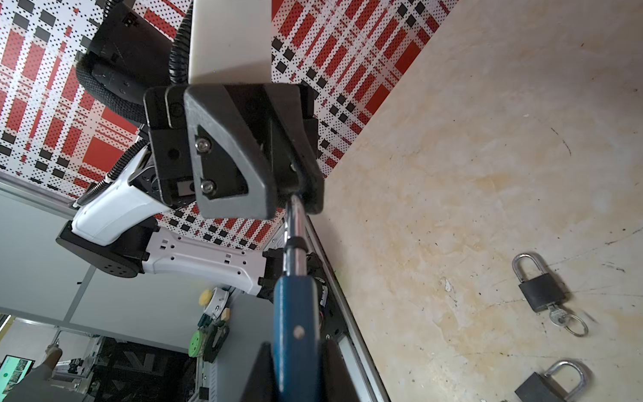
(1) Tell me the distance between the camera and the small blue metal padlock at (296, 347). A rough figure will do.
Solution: 76 millimeters
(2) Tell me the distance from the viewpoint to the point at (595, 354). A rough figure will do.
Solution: 294 millimeters
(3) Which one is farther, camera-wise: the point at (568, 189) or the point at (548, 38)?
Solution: The point at (548, 38)
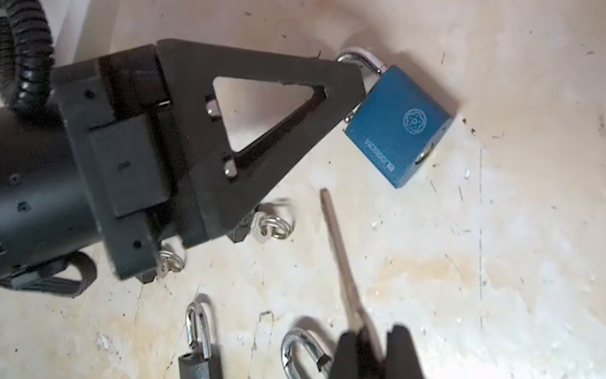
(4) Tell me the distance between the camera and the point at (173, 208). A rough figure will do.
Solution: 175 millimeters
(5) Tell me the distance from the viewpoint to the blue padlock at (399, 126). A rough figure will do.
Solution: 189 millimeters
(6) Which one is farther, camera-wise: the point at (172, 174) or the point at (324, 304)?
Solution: The point at (324, 304)
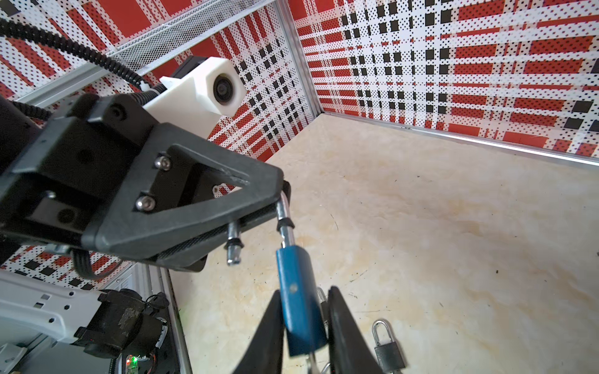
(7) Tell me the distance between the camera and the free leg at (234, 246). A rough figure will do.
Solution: 96 millimeters
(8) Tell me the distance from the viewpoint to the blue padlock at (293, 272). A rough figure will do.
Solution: 80 millimeters
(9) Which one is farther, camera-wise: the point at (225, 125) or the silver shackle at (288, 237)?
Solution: The point at (225, 125)
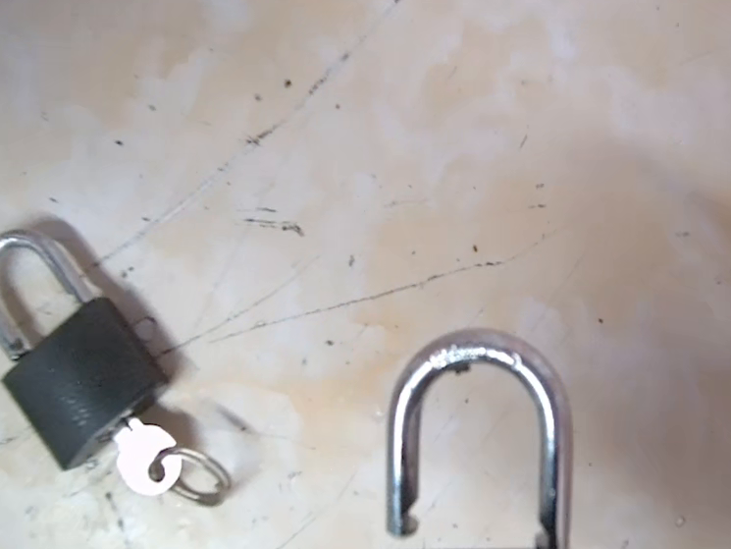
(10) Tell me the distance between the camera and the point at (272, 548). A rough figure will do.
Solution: 179 millimeters
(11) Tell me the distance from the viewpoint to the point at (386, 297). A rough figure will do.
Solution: 178 millimeters
